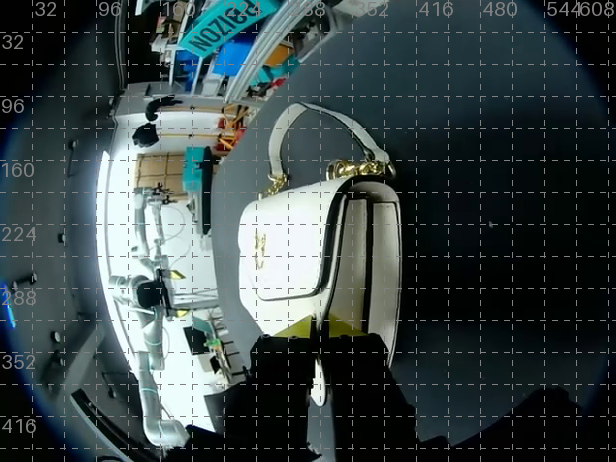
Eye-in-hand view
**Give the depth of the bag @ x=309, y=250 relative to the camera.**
approx. 109mm

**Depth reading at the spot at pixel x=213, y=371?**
approx. 2783mm

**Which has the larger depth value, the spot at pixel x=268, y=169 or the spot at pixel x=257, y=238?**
the spot at pixel x=268, y=169

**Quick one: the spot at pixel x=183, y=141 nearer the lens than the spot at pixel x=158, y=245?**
no

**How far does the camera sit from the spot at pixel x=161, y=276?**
approx. 421mm

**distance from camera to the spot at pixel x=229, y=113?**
approx. 2821mm

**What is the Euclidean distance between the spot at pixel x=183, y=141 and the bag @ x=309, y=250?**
approx. 3586mm

